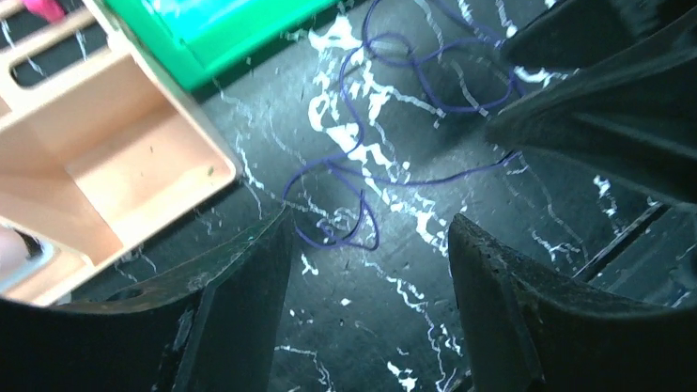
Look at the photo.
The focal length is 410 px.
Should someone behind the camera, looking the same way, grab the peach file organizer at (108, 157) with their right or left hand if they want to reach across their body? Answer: right
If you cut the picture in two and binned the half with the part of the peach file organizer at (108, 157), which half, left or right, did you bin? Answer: left
